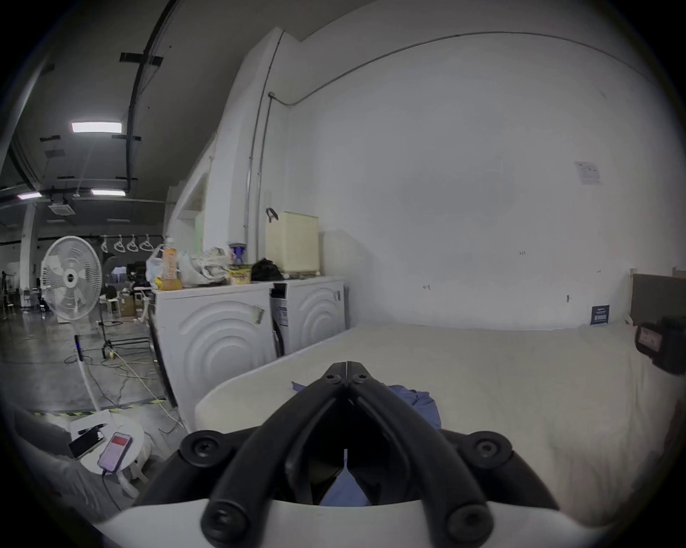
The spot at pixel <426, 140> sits 120.8 cm from the camera.
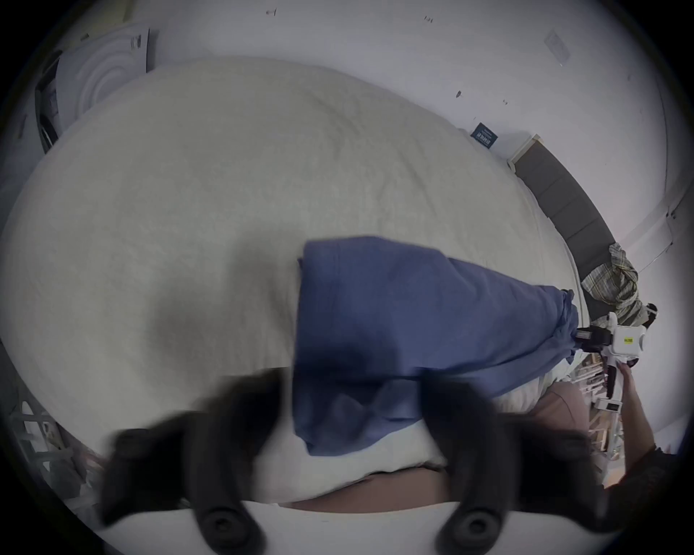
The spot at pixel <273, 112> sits 23.2 cm from the camera.
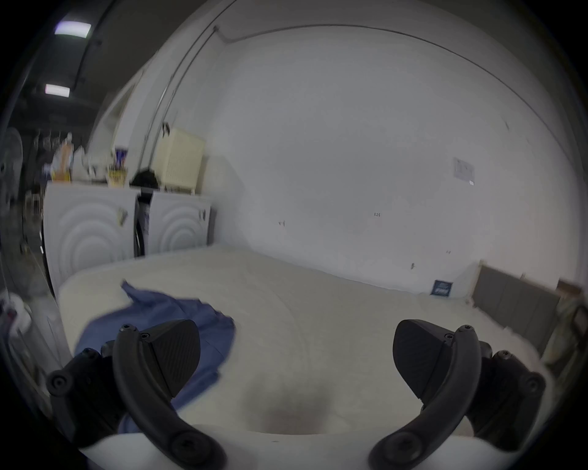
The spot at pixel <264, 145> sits 132.7 cm from the camera.
